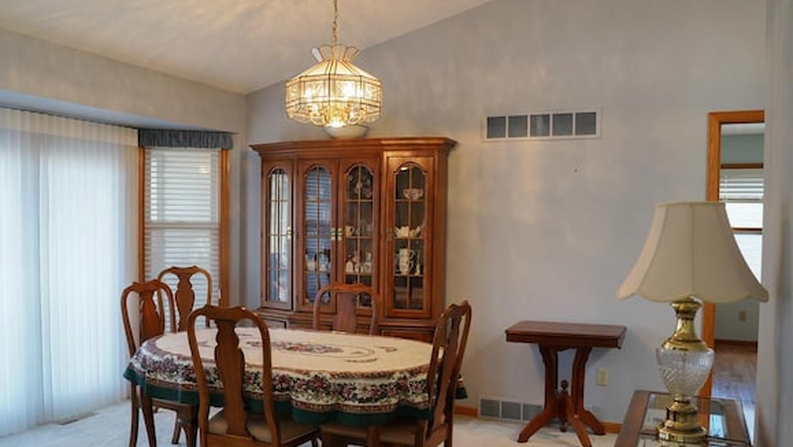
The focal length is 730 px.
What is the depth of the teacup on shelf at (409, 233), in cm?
500.4
